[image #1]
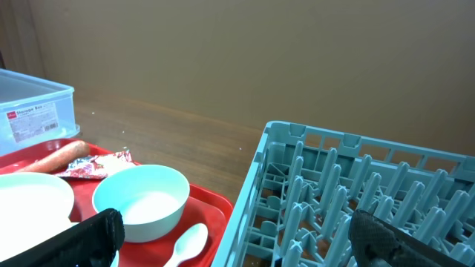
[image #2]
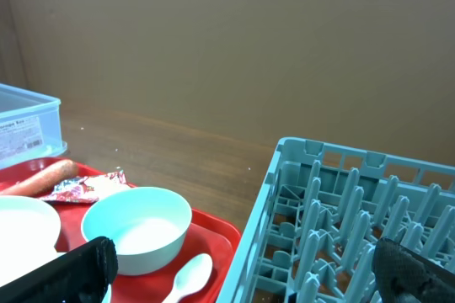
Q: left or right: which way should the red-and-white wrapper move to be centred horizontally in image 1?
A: right
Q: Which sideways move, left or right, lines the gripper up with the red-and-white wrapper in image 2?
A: left
